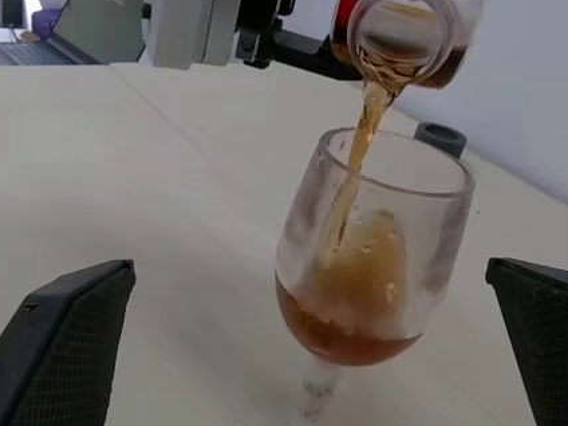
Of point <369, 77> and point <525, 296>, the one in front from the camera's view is point <525, 296>.
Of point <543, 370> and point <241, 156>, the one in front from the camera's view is point <543, 370>.
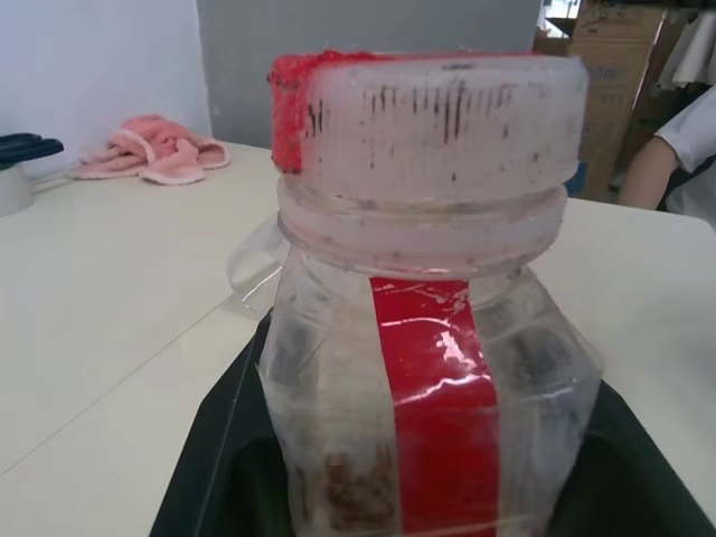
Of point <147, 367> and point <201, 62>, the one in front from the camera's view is point <147, 367>.
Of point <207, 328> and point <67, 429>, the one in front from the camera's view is point <67, 429>.
